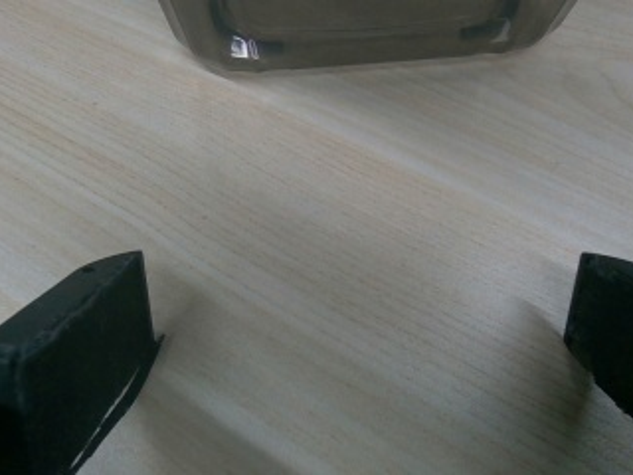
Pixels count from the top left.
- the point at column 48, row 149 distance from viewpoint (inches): 4.8
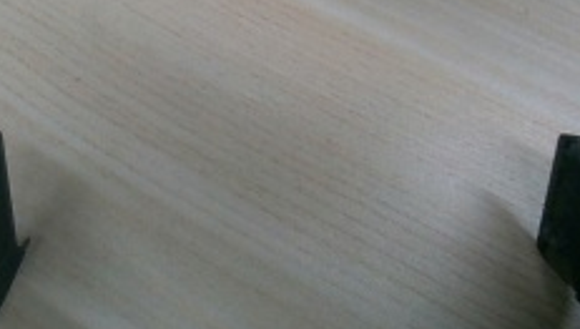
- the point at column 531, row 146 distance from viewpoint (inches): 4.4
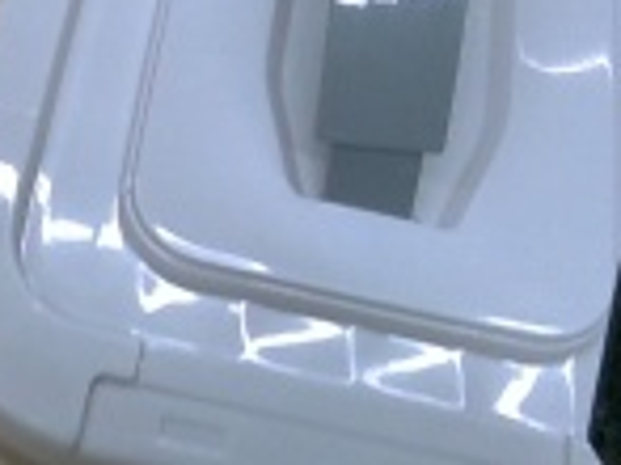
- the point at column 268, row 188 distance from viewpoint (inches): 7.6
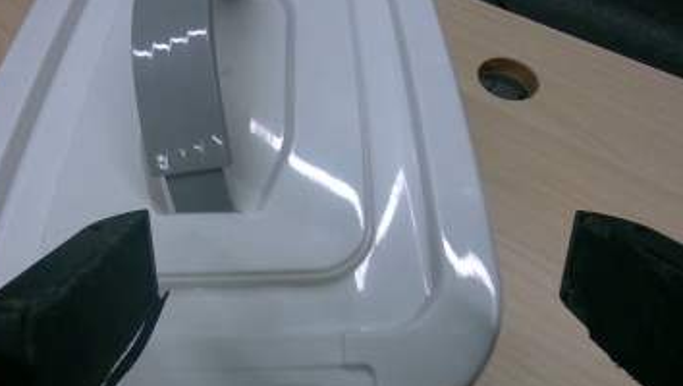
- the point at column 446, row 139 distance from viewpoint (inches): 5.5
